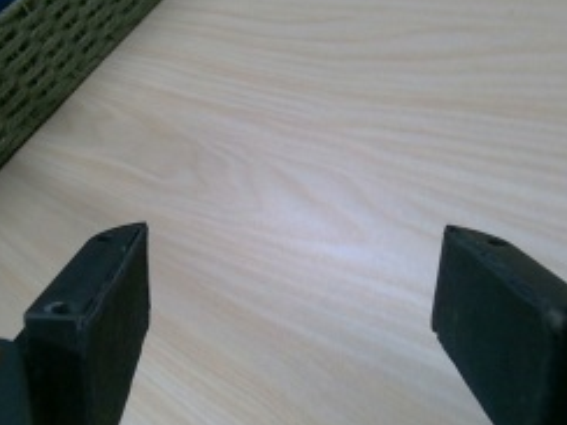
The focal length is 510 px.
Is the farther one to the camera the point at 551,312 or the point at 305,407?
the point at 305,407

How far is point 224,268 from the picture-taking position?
240 mm

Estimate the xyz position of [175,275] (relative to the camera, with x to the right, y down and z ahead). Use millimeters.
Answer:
(-54, 31, 248)

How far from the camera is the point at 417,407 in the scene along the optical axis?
17.9cm

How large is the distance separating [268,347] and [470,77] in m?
0.164

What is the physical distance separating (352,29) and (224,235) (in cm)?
15.3

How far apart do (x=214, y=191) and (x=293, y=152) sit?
4.7 cm

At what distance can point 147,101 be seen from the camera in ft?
1.124

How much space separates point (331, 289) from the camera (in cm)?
21.6

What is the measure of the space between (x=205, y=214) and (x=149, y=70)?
0.154 metres

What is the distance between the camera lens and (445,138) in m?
0.242

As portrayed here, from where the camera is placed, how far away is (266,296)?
0.225 meters

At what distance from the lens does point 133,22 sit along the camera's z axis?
40.4 centimetres

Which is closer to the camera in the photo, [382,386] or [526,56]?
[382,386]

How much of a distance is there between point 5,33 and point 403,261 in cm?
30.4

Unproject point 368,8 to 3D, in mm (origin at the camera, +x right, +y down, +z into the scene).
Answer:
(51, -126, 317)

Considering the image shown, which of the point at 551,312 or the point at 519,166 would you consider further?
the point at 519,166

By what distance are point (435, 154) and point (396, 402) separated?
0.373 ft

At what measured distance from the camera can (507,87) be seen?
0.246m

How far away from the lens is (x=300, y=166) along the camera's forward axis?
0.261 meters

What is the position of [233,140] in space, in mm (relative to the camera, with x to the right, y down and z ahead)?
(-29, -41, 290)

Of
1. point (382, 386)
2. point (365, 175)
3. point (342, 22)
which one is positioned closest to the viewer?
point (382, 386)

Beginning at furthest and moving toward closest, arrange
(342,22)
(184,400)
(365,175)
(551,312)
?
1. (342,22)
2. (365,175)
3. (184,400)
4. (551,312)
